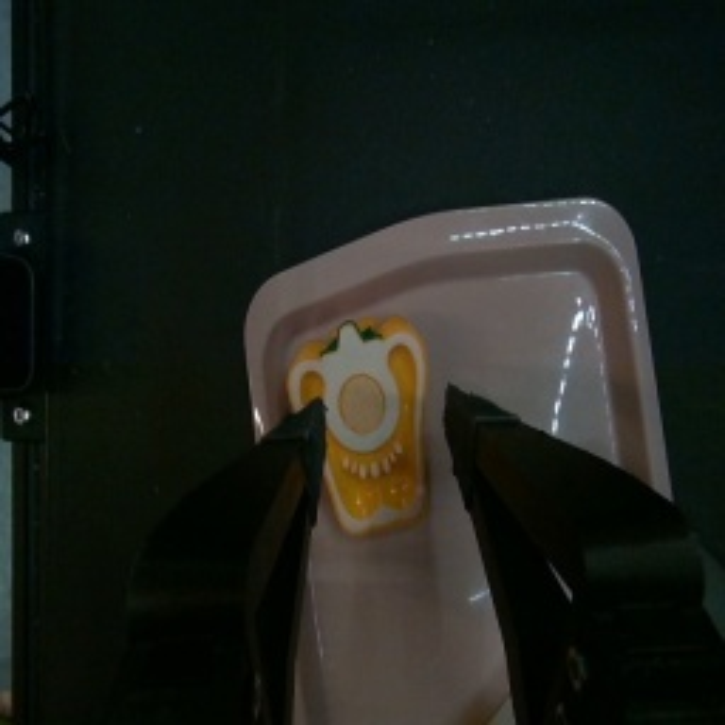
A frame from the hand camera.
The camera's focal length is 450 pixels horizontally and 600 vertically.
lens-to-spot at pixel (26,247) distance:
20 cm
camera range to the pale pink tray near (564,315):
17 cm
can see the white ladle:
NO
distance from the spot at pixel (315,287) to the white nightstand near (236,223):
No white nightstand in view
